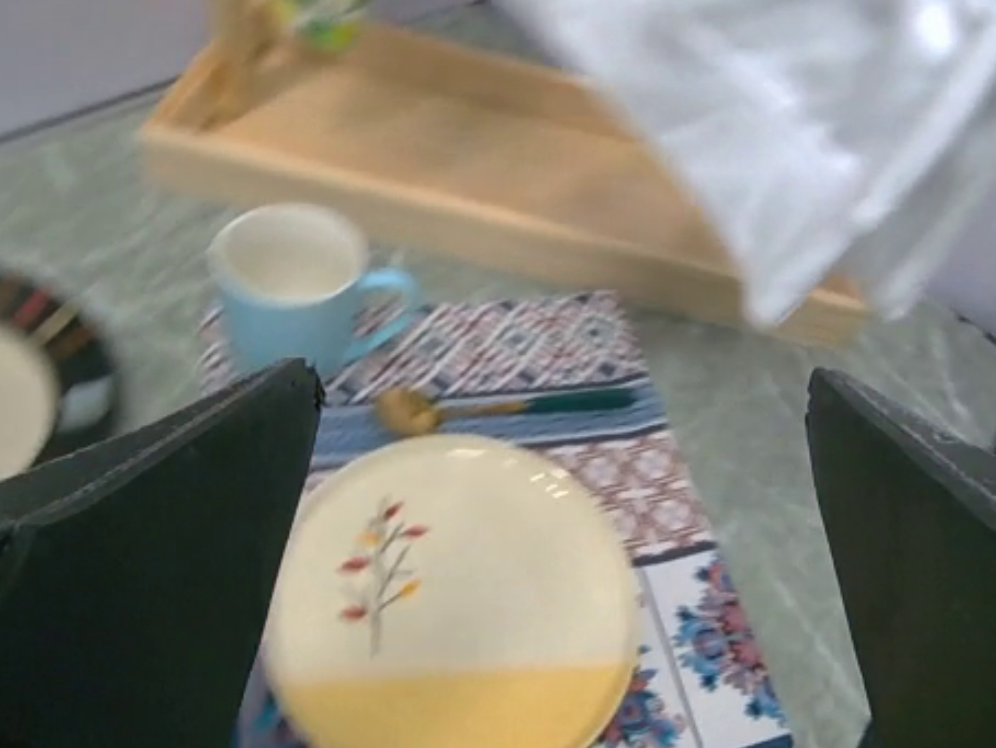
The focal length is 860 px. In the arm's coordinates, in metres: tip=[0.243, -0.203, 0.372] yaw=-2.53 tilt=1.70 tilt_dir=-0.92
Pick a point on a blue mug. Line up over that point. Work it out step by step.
Blue mug: pixel (286, 264)
Where the gripper would land: below the image
Gap right in the image ≈ -0.122 m
Gap up in the image ≈ 0.299 m
Image right, in the arm's axes = (cos(yaw), sin(yaw)) = (cos(-2.53), sin(-2.53)) = (-0.819, -0.574)
Image up, in the arm's axes = (-sin(yaw), cos(yaw)) = (0.574, -0.819)
Move = gap right * image right + gap up * image up = -0.122 * (-0.819, -0.574) + 0.299 * (0.574, -0.819) = (0.272, -0.175) m
Goal = tip + move = (0.243, -0.203) + (0.272, -0.175) = (0.515, -0.378) m
Distance to move = sqrt(0.272^2 + (-0.175)^2) = 0.323 m
Lined up to begin with (within 0.02 m)? 0.323 >= 0.02, so no
